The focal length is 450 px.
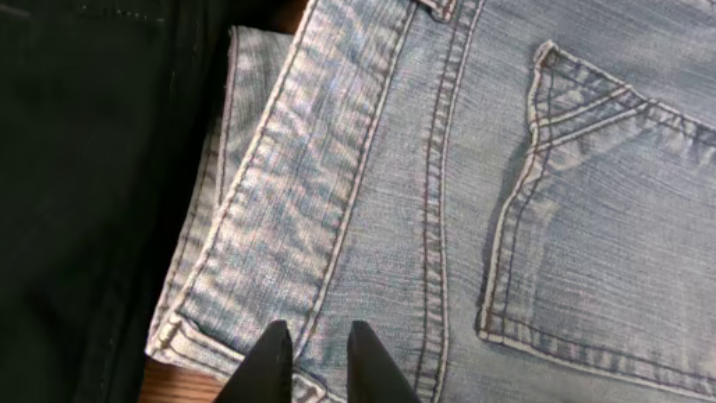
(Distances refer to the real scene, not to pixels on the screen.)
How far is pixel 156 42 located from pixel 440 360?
0.538 feet

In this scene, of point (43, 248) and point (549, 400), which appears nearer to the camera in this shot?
point (43, 248)

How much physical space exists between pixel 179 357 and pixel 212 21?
0.398 ft

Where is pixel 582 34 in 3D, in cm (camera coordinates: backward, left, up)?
(-23.3, -11.3, 8.5)

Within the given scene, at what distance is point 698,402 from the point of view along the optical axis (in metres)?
0.207

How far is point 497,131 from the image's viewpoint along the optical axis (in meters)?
0.208

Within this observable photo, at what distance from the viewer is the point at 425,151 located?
0.194 meters

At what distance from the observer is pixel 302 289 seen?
164mm

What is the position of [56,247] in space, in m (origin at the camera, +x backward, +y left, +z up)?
(-0.149, 0.104, -0.016)

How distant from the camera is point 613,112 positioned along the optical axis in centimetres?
23.0

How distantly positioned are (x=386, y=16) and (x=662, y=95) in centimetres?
15.1

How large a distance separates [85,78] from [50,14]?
0.030 m

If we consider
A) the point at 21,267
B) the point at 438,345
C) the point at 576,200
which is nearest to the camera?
the point at 21,267

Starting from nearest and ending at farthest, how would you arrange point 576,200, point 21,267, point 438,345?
1. point 21,267
2. point 438,345
3. point 576,200

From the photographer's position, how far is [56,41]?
0.160 meters

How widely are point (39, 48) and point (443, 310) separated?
0.612 feet

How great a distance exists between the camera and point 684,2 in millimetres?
246

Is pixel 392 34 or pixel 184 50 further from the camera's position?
pixel 392 34

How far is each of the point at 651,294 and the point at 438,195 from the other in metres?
0.110

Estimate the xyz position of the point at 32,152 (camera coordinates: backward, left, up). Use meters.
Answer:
(-0.155, 0.119, 0.018)

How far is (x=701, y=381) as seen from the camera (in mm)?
210

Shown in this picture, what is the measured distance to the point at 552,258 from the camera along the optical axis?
0.673 feet

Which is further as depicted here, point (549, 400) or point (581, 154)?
point (581, 154)
